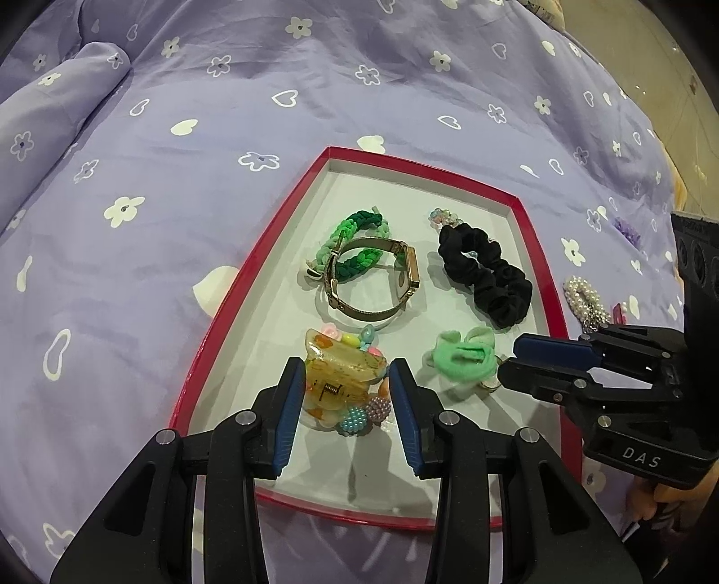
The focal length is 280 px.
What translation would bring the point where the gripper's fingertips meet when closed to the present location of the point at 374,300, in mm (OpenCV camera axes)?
(18, -31, 48)

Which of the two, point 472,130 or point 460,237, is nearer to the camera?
point 460,237

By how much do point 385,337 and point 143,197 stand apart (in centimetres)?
24.4

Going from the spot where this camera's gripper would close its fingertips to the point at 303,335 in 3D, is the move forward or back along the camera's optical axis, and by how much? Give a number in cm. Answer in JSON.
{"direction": "forward", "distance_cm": 2.7}

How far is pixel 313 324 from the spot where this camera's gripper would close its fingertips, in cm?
4.1

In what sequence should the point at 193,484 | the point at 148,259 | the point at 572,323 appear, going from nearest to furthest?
the point at 193,484
the point at 148,259
the point at 572,323

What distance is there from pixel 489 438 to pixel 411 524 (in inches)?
2.18

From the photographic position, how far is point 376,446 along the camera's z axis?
0.12 metres

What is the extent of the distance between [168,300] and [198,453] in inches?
4.79

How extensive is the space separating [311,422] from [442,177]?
251 millimetres

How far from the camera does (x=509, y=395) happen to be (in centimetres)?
14.5

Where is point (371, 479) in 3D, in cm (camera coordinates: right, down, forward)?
(1.2, 9.0, 11.4)

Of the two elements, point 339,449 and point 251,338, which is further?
point 251,338

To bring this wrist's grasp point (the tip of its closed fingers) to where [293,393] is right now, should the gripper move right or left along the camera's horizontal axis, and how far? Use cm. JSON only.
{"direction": "left", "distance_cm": 1.9}

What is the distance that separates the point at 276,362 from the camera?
5.72 inches

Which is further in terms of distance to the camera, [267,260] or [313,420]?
[267,260]

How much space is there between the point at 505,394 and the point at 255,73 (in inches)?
19.17

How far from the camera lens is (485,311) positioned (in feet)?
0.58

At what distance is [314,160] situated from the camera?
26.1cm

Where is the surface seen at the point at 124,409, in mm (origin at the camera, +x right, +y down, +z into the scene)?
(-120, 62, 105)

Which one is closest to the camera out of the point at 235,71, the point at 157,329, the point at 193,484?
the point at 193,484

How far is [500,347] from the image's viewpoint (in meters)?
0.17

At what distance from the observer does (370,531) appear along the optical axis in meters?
0.09

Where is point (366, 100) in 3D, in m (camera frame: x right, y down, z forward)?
(0.029, -0.276, 0.323)

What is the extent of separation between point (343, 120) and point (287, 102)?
8.3 centimetres

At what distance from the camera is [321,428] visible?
12.7 cm

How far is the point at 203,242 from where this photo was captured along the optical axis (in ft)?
0.59
